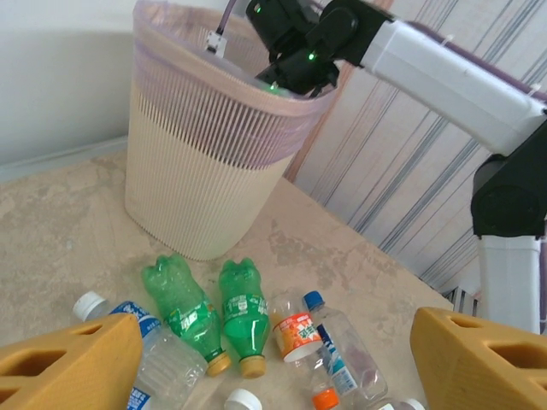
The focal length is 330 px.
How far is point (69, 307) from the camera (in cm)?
40.2
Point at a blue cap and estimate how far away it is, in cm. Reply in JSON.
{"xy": [314, 301], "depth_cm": 50.8}
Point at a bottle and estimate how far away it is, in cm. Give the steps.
Pixel: (244, 302)
Edges: (239, 264), (252, 377)
Span in pixels = sqrt((252 - 239)^2 + (377 - 264)^2) = 114 px
True span ≈ 15.2 cm
Depth = focal length * true span / span in pixels = 330 * 15.2 / 114 = 44.0 cm
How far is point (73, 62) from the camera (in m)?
0.58
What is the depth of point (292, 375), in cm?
44.7
